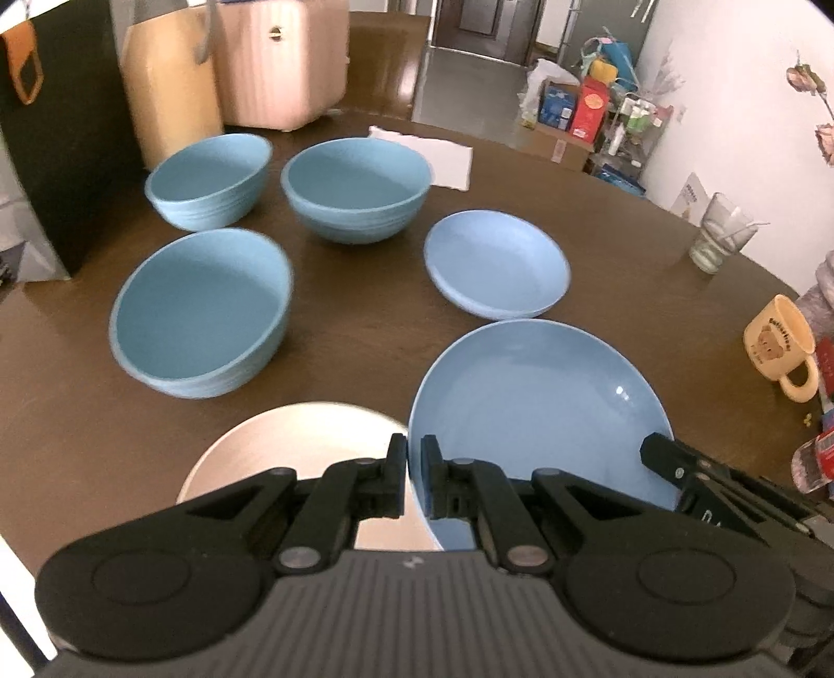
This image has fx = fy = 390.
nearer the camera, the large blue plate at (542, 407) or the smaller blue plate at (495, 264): The large blue plate.
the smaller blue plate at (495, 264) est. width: 14.3 centimeters.
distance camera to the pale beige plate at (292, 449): 25.8 centimeters.
